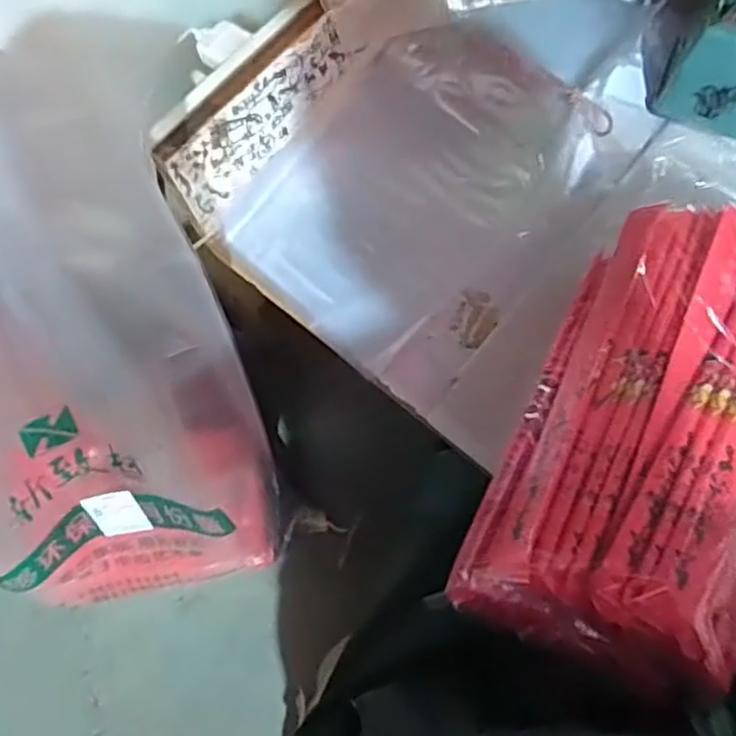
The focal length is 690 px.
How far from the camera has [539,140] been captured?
0.587 m

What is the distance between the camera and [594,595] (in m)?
0.347

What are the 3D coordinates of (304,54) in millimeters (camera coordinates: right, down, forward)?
(-49, -245, 548)

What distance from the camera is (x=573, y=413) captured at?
399mm

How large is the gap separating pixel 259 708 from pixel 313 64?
79.2cm

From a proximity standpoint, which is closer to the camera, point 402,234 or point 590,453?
point 590,453

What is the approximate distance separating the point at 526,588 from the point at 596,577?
0.036 metres

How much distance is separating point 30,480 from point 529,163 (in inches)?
20.74

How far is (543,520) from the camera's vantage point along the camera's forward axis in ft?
1.206

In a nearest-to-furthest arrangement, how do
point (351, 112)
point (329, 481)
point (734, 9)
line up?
point (734, 9), point (351, 112), point (329, 481)

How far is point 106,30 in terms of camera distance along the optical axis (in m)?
0.728

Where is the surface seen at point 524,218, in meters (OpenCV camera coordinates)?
(0.129, -0.123, 0.569)

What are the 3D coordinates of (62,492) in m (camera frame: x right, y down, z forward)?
(-0.290, 0.118, 0.670)

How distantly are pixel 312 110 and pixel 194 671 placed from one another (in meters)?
0.748

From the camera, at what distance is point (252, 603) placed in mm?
973

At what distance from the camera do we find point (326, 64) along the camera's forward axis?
57.7cm

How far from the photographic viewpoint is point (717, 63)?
532 mm

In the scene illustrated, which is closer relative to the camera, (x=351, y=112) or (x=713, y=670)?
(x=713, y=670)

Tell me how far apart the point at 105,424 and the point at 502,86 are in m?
0.461

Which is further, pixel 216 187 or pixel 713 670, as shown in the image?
pixel 216 187

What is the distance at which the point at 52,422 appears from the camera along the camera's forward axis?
0.617m

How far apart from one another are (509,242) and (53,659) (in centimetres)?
85.4

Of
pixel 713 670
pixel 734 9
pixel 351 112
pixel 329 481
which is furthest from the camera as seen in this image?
pixel 329 481
